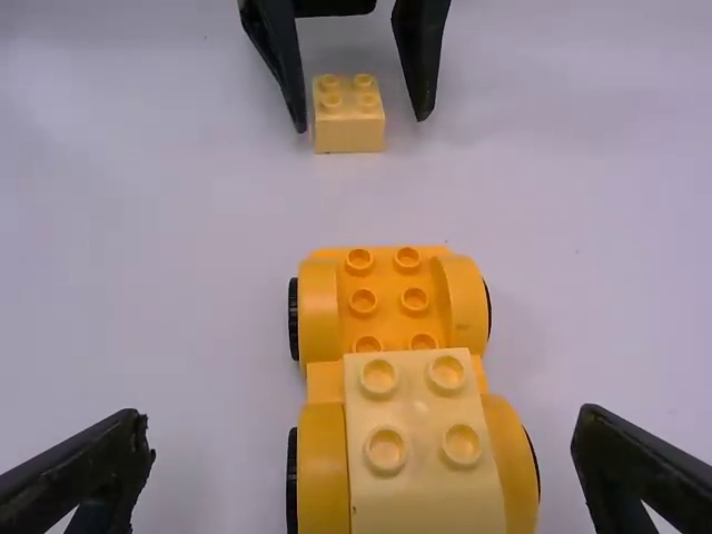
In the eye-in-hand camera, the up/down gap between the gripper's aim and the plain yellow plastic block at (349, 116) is 2.0 inches up.
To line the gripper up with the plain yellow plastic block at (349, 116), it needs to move 0.2 inches to the left.
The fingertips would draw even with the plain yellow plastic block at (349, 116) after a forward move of 5.4 inches.
